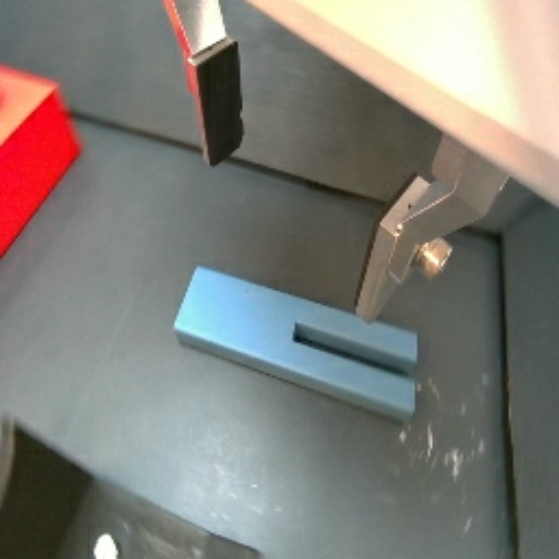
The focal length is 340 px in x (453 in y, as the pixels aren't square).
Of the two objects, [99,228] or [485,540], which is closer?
[485,540]

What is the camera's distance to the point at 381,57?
6.9 cm

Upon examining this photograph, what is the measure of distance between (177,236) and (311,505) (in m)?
0.17

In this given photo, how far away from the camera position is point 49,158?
28.8cm

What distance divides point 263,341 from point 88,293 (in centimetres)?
13.6

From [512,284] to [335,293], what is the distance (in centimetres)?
11.8

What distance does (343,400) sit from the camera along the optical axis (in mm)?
209

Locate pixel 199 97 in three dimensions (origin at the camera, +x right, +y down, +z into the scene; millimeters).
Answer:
(-30, -55, 137)

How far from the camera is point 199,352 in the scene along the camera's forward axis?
22.7 cm

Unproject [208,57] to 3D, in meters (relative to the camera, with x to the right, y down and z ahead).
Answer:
(-0.025, -0.064, 0.131)

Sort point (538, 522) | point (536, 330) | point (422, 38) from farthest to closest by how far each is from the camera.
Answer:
point (536, 330)
point (538, 522)
point (422, 38)

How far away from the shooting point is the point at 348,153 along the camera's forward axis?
0.891 ft

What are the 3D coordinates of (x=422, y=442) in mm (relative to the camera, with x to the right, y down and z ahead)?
(88, 72, 199)

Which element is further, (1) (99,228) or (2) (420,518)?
(1) (99,228)

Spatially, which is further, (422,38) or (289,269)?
(289,269)

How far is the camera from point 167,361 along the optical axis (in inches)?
8.85

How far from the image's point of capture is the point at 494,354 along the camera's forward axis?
0.727 ft

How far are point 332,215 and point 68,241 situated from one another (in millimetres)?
213

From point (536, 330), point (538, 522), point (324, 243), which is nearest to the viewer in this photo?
point (538, 522)

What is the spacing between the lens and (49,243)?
27.0cm

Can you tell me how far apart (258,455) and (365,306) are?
0.351 feet

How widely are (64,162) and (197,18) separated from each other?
0.24 meters

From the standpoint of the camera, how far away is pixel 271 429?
204 mm
